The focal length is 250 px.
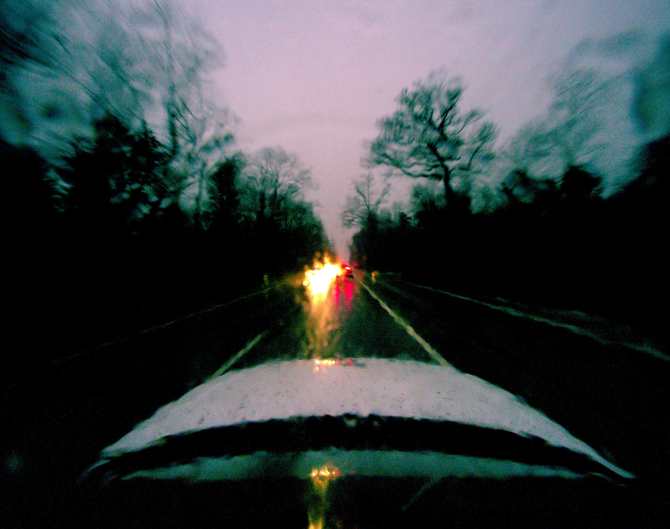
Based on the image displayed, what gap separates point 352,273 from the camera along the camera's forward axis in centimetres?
2314

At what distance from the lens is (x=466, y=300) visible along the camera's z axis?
10.6m

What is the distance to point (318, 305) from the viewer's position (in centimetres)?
916

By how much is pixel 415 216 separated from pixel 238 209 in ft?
78.8

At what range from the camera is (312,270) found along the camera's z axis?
130 feet

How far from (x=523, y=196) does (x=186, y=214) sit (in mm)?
33301

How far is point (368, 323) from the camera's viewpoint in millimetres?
6606

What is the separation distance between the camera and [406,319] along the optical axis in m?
6.71

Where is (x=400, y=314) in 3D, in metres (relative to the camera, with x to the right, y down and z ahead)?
(1.76, 1.47, 7.27)

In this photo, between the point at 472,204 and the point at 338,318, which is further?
the point at 472,204

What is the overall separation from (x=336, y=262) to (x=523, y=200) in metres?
19.1

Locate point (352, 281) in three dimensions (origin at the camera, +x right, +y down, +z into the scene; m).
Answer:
(1.17, 1.68, 23.09)

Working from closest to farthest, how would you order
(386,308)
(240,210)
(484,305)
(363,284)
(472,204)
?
(386,308), (484,305), (363,284), (472,204), (240,210)

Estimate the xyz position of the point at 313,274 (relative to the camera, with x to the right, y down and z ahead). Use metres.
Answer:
(-4.22, 1.84, 39.72)

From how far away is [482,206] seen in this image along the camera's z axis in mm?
30149

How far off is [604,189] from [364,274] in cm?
1377

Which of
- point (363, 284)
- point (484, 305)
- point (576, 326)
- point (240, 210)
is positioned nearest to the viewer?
point (576, 326)

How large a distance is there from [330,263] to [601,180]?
17.8 meters

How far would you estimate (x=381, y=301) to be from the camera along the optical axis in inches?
401

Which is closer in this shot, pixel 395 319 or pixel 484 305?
pixel 395 319

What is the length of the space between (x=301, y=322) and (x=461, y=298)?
7574mm

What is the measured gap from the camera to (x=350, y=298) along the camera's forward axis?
23.0 meters
